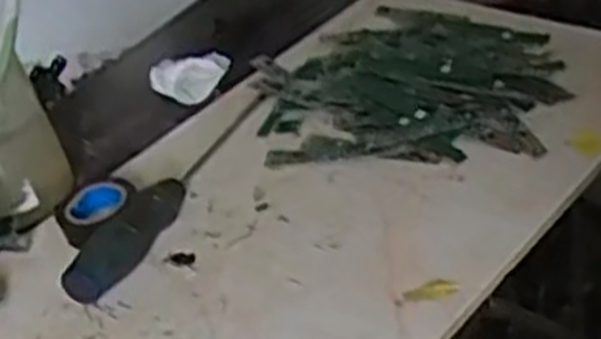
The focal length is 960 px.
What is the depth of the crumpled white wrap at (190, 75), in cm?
77.5
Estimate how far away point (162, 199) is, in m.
0.627
